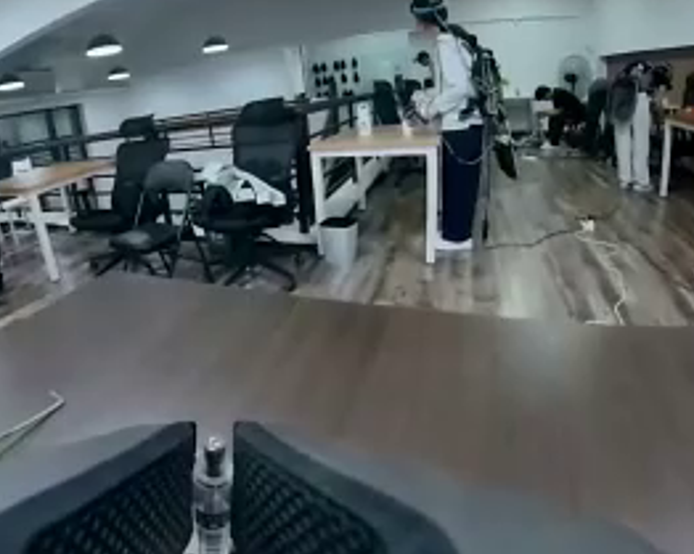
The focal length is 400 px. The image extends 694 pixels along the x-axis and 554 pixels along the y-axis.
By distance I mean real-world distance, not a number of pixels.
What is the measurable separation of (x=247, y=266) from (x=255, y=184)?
2.013 ft

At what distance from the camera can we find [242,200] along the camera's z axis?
2.687 meters

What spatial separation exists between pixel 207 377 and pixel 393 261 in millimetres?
2557

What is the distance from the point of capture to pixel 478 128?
2961 millimetres

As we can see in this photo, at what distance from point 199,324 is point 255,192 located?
86.83 inches

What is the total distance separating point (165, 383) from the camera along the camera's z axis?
1.788 feet

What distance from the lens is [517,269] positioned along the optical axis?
9.304 ft

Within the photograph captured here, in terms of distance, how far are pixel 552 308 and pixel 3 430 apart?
2526 mm

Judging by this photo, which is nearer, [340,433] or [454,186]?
[340,433]

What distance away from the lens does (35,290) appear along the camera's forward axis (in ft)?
8.649

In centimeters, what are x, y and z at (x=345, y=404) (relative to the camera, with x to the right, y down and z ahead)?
(0.2, 16.5, 53.1)

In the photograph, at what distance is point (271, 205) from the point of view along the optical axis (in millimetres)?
2672

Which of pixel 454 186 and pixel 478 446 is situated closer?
pixel 478 446

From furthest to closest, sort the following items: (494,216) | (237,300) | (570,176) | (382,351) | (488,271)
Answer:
(570,176) → (494,216) → (488,271) → (237,300) → (382,351)

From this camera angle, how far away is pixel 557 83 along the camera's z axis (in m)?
5.825

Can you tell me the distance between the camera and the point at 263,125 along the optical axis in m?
2.865

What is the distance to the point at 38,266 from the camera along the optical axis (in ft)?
10.041

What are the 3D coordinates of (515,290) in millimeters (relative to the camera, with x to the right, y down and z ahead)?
(1039, 90, 2560)

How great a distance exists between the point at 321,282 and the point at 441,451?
7.672 feet

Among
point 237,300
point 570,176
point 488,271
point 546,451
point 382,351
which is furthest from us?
point 570,176

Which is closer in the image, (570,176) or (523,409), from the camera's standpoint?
(523,409)

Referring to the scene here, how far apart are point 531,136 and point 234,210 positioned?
5.575 metres

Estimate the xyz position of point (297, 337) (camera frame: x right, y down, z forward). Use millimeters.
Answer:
(-78, 101, 665)
